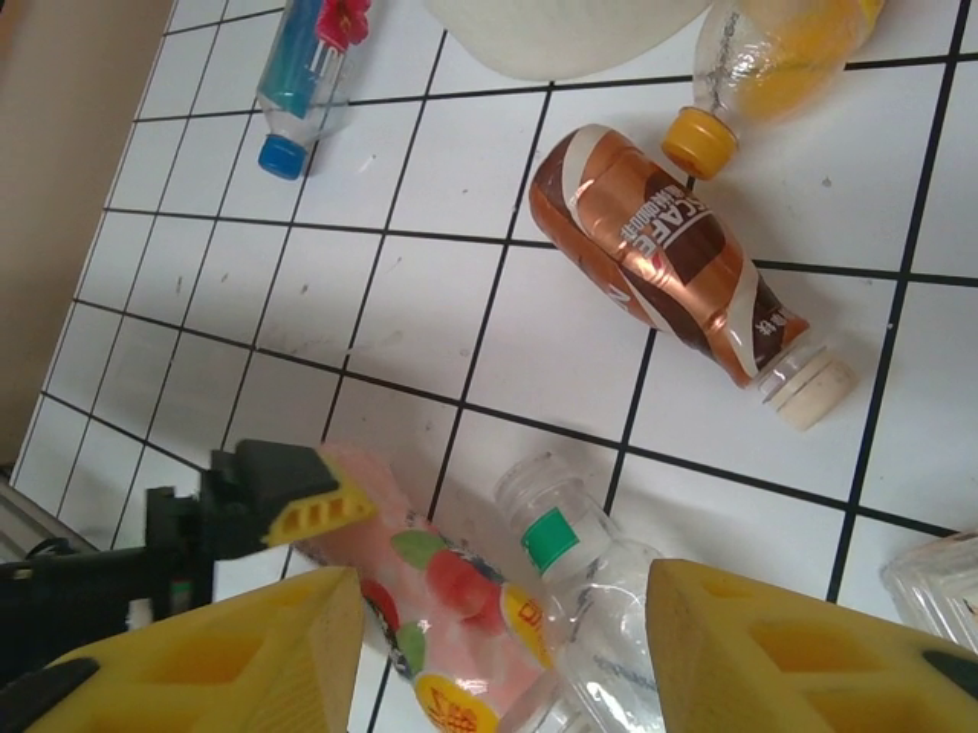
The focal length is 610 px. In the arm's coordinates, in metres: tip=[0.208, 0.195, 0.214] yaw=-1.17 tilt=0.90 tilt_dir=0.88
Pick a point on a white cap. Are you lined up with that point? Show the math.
White cap: pixel (822, 382)
Where the gripper would land if lowered vertically: (734, 570)
Offset right in the image ≈ 0.048 m
Offset up in the image ≈ 0.069 m
Image right, in the arm's axes = (cos(yaw), sin(yaw)) = (cos(-1.17), sin(-1.17)) = (0.390, -0.921)
Image up, in the arm's axes = (-sin(yaw), cos(yaw)) = (0.921, 0.390)
Move = offset right · image right + offset up · image up = 0.048 · (0.390, -0.921) + 0.069 · (0.921, 0.390) = (0.082, -0.017) m
New position = tip + move = (0.208, 0.195) + (0.082, -0.017) = (0.290, 0.178) m
Length of the move = √(0.082² + (-0.017)²) = 0.084 m
Lined up (within 0.02 m)? 0.084 ≥ 0.02, so no
